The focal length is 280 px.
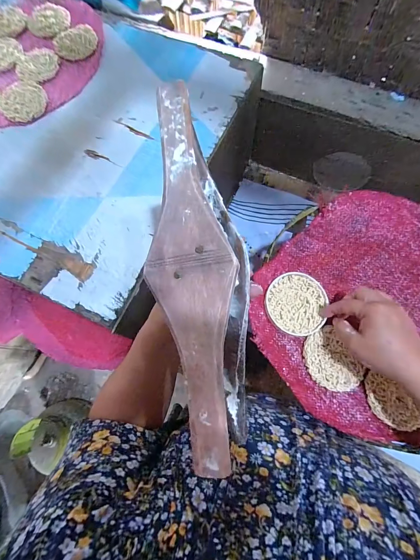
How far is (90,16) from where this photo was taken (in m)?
0.538

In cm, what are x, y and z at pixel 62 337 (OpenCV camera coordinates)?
(-32.1, 12.6, 60.1)

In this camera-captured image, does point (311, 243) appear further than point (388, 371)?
Yes

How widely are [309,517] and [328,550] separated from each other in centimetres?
2.3

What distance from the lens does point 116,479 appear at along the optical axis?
233 millimetres

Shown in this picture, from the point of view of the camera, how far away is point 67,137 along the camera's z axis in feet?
1.490

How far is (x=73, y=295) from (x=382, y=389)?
0.417 m

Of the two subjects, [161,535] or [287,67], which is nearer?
[161,535]

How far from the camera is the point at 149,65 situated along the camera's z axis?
0.504m

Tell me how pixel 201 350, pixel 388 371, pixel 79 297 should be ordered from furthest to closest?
pixel 79 297
pixel 388 371
pixel 201 350

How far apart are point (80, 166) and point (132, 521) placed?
1.480 ft

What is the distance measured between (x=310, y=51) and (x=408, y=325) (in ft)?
2.192

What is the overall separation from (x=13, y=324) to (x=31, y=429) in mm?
669

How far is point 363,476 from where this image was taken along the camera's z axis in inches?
10.21

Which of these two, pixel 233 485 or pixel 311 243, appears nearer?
pixel 233 485

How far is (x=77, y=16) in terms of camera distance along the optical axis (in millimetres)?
539

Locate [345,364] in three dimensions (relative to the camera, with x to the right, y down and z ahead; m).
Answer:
(0.175, 0.110, 0.358)

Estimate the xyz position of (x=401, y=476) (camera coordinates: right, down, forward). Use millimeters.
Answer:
(189, 194, 273)

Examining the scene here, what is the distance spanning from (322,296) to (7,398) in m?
1.463

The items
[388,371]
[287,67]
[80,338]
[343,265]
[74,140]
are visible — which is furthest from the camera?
[287,67]

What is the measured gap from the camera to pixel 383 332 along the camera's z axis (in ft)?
0.953

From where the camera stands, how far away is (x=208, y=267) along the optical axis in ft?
0.580

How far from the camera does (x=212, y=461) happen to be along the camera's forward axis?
6.71 inches
